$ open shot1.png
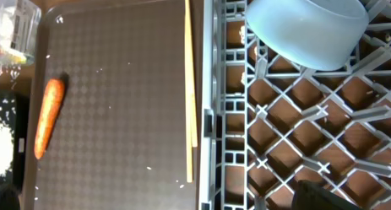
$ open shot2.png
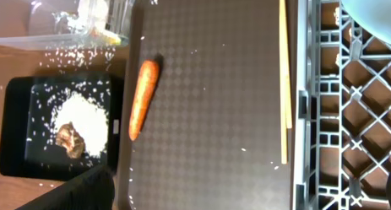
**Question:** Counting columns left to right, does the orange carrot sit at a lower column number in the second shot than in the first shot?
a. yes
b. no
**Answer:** b

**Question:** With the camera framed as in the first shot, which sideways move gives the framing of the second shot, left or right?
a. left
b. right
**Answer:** a

